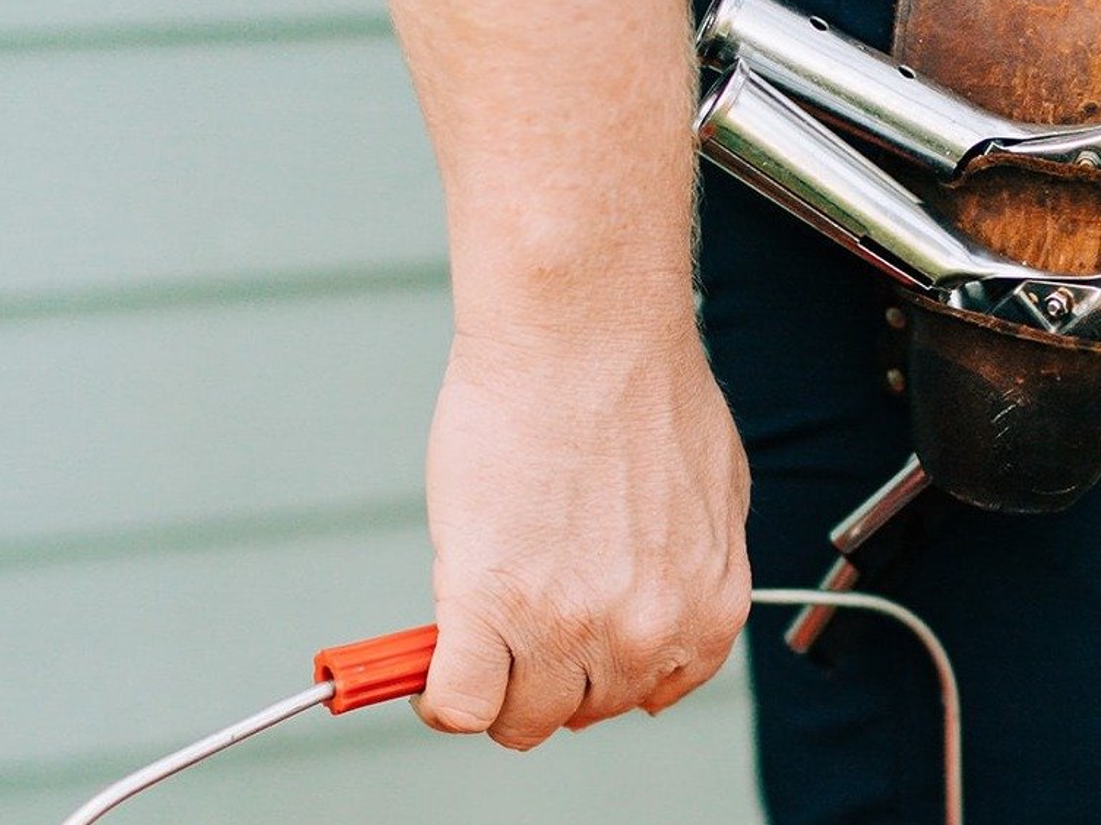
Operator: Estimate depth: the orange plastic grip on handle.
Options: 77.4 centimeters | 46.5 centimeters
Robot: 77.4 centimeters
Operator: What's the as-the-crow-flies distance from the orange plastic grip on handle located at 377,667 to the navy blue work pants located at 1068,612?
Options: 13.0 centimeters | 25.2 centimeters
Robot: 25.2 centimeters
